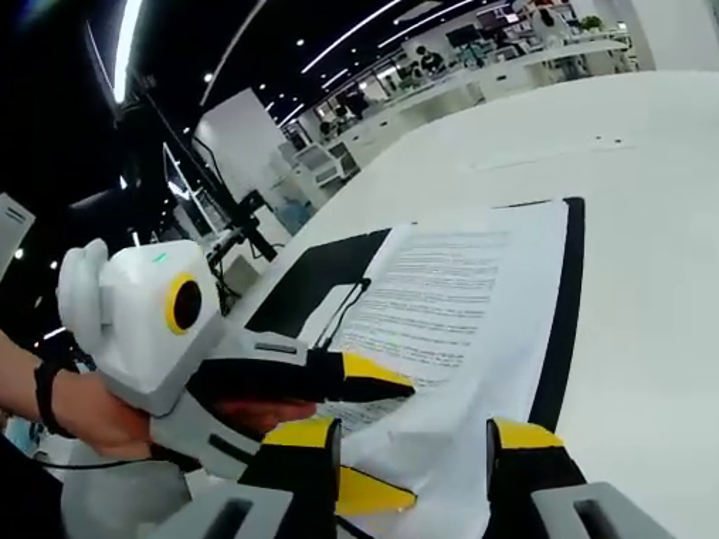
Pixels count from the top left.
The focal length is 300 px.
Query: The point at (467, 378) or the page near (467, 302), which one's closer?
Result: the point at (467, 378)
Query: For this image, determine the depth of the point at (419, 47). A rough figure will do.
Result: 4375mm
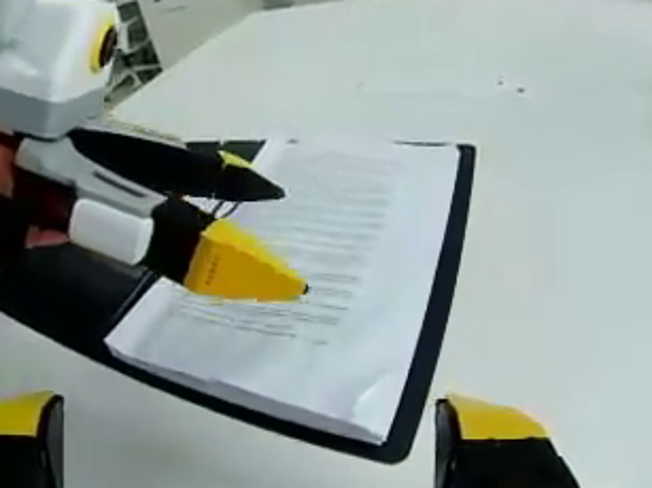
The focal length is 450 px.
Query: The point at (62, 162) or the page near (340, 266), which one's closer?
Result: the point at (62, 162)
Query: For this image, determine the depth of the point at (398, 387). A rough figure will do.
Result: 253mm
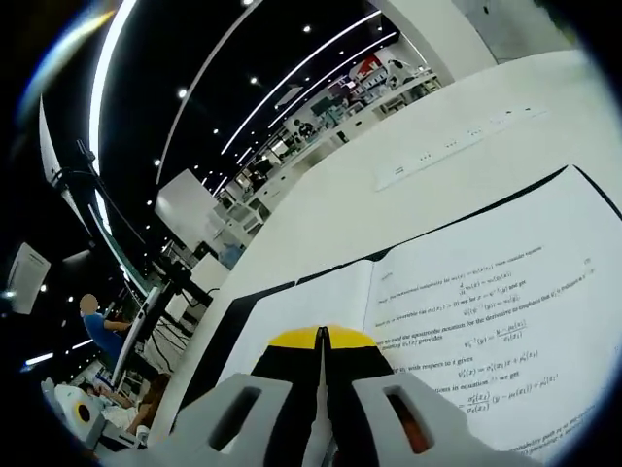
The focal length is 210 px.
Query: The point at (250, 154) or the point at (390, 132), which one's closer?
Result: the point at (390, 132)
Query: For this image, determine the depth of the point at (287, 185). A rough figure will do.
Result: 2481mm
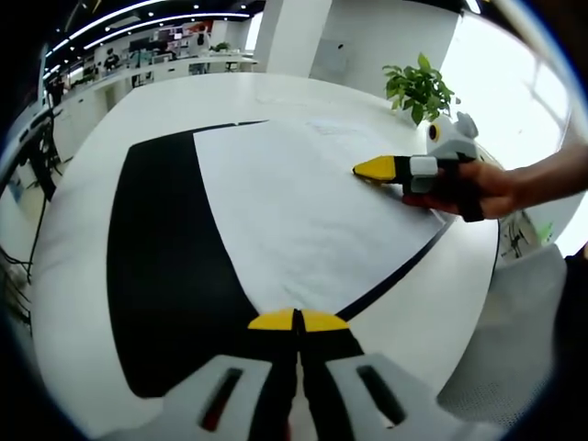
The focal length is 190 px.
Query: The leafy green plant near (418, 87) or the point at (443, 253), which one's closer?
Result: the point at (443, 253)
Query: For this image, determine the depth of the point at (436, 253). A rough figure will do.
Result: 194mm
